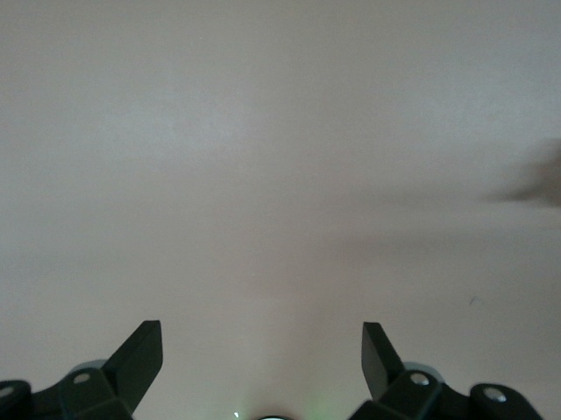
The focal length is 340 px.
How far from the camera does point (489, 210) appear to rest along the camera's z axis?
60.0cm

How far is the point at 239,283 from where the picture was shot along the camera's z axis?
25.30 inches

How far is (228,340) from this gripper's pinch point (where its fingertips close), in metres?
0.544

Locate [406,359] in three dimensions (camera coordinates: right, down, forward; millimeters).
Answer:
(240, 284, 658)

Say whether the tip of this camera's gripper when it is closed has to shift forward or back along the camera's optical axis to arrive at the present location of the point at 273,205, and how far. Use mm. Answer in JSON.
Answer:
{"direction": "forward", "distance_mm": 448}

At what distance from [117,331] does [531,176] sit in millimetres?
822

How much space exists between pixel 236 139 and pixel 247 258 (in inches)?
8.56

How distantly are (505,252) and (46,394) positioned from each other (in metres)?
0.697

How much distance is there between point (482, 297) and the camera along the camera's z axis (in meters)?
0.630

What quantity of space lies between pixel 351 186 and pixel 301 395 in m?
0.432

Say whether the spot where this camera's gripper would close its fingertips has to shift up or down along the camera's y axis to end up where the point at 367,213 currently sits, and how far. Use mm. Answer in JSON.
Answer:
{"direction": "up", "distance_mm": 64}

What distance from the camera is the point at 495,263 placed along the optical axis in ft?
2.025

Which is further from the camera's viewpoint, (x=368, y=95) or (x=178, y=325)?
(x=178, y=325)

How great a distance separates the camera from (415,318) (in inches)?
25.28

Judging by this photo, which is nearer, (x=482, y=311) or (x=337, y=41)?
(x=337, y=41)

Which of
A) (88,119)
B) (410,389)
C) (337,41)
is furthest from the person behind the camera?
(88,119)

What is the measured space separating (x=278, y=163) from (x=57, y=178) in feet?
1.335

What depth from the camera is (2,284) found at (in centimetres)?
66.1

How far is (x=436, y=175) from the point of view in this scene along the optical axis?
0.592 metres

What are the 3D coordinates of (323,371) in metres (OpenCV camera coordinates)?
(0.080, 0.313, 0.670)

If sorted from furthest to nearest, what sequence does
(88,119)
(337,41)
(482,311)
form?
(482,311) > (88,119) > (337,41)

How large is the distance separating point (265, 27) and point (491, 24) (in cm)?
36.6

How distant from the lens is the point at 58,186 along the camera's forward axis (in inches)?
24.46

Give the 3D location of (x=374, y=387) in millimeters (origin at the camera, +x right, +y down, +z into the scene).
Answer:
(35, 66, 129)

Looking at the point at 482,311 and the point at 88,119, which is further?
the point at 482,311

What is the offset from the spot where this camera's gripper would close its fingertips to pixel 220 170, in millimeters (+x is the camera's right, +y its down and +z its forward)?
(-101, -140, 440)

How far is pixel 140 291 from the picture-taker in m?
0.654
